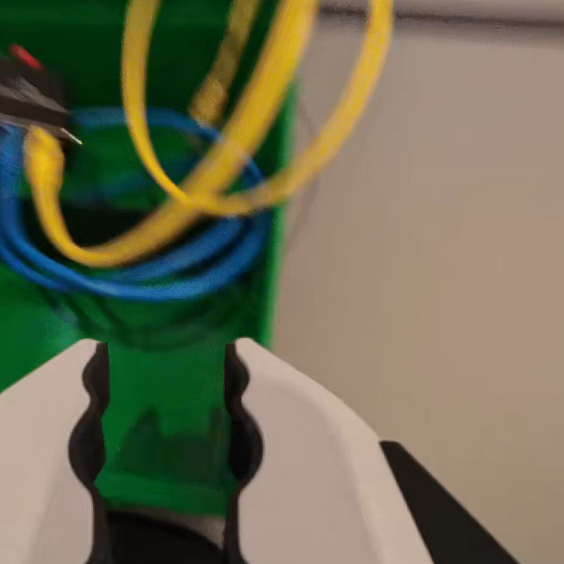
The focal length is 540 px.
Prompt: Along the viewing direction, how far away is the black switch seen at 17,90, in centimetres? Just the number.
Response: 28.4

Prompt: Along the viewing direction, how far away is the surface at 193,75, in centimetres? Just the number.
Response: 38.8

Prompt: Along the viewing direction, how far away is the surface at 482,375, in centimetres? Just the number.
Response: 35.1

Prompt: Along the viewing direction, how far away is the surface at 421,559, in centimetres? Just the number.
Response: 7.3

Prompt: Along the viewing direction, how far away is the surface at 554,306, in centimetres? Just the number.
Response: 37.6

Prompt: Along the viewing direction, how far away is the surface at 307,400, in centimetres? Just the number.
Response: 10.6

